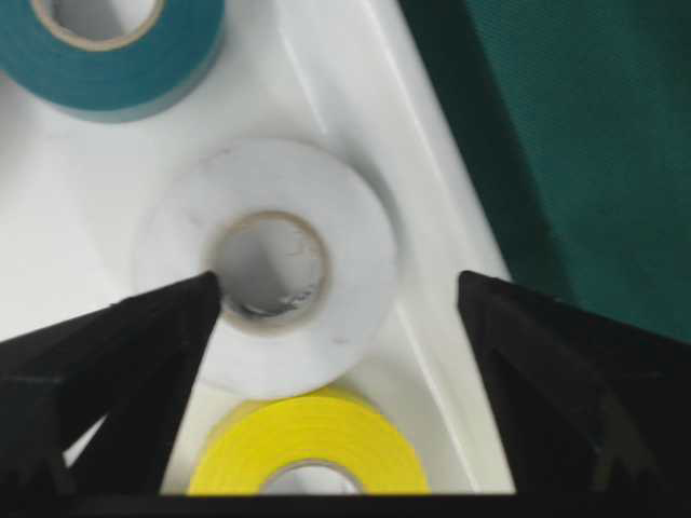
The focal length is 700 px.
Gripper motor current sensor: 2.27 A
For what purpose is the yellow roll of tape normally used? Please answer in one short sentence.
It is normally used for sticking, sealing or marking things.
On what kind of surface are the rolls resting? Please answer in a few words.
A smooth white surface
How much distance separates the camera from the white roll @ <271, 264> in mm? No need to be exact. Answer in JSON.
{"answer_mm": 210}
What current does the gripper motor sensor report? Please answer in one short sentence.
The gripper motor sensor reports a current of 2.27 A.
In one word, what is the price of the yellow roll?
Unknown
